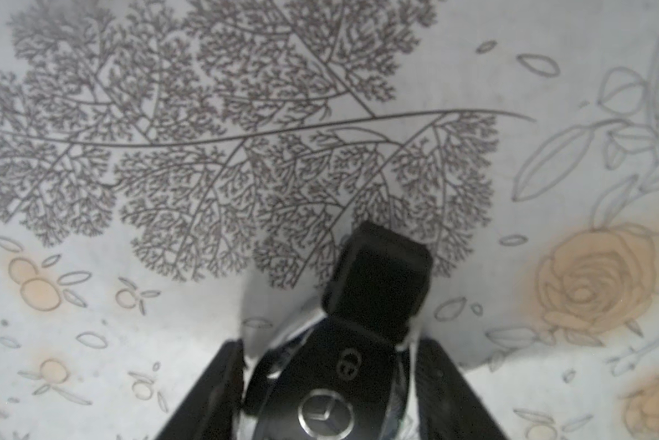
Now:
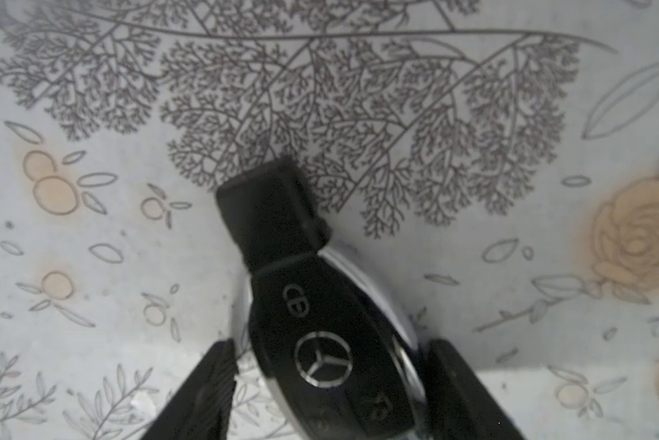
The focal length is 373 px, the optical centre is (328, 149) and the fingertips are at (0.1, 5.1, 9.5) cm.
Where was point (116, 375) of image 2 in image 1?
out of view
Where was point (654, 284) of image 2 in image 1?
[605, 327]
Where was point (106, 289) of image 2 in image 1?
[96, 371]
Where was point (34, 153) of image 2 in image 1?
[16, 260]
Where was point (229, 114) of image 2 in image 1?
[181, 210]
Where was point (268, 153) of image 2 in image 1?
[221, 241]
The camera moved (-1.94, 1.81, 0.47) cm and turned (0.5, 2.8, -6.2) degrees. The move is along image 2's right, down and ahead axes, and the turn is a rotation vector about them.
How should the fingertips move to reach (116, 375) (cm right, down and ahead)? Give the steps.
Same point in image 1: out of view, so can't triangulate
Depth ≈ 10.5 cm
Right of the camera ≈ -6.0 cm
Down from the camera ≈ 5.9 cm
From the fingertips = (right, down, depth) - fingertips = (-6.0, 5.9, 10.5) - (0.1, 5.1, 9.5) = (-6.1, 0.8, 1.0) cm
Would closing now pinch that exact spot? no
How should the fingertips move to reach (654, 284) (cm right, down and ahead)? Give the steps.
Same point in image 1: (605, 327)
Lens distortion: small
Corrected for the turn = (605, 327) rotated by (-0.5, -2.8, 6.2) degrees = (559, 352)
Parallax in x = 559 - 654 = -95 px
Pixels from centre = 559 - 328 = 231 px
Depth = (focal length × move right - pixels from centre × move ahead) / parallax = (373 × (-1.94) - 231 × 0.47) / (-95) = (-723.62 - 108.57) / (-95) = -832.19 / (-95) = 8.8 cm
Right of the camera ≈ 7.7 cm
Down from the camera ≈ 3.0 cm
From the fingertips = (right, down, depth) - fingertips = (7.7, 3.0, 8.8) - (0.1, 5.1, 9.5) = (7.6, -2.1, -0.7) cm
Would closing now pinch that exact spot? no
